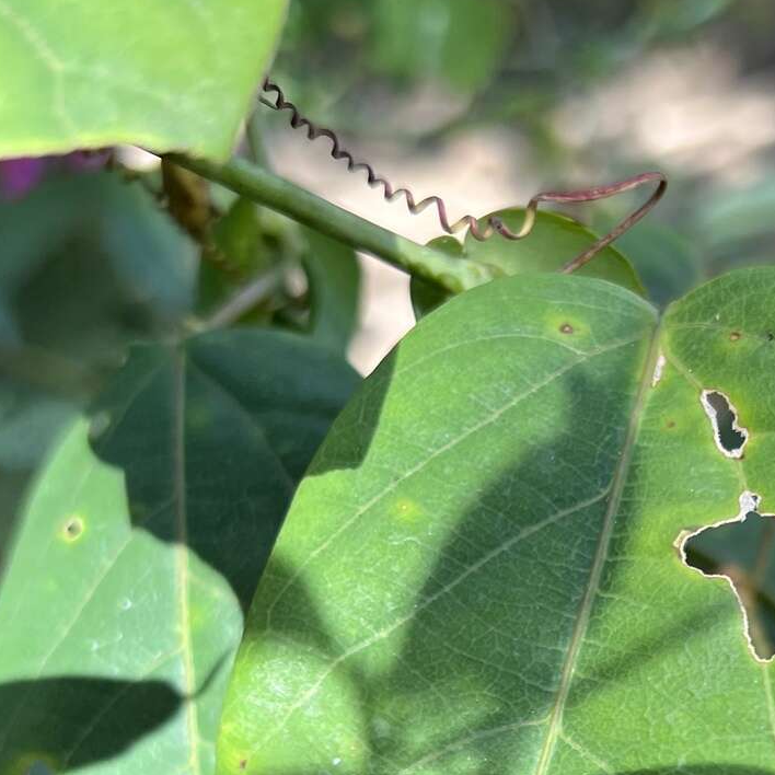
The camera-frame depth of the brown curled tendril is 18.7 cm.
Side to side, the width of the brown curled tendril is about 0.2 cm.
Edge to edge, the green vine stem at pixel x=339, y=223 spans 0.2 cm.
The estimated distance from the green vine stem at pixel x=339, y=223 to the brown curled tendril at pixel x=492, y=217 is 1.6 cm.
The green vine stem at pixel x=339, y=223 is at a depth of 17.6 cm.
